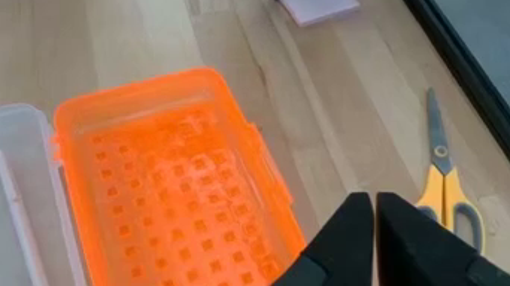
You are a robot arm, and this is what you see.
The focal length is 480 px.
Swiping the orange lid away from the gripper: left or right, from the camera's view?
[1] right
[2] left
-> [2]
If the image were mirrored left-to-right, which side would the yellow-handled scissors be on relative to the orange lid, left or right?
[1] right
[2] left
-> [2]
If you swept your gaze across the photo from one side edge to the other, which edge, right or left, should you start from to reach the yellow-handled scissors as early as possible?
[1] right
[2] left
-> [1]
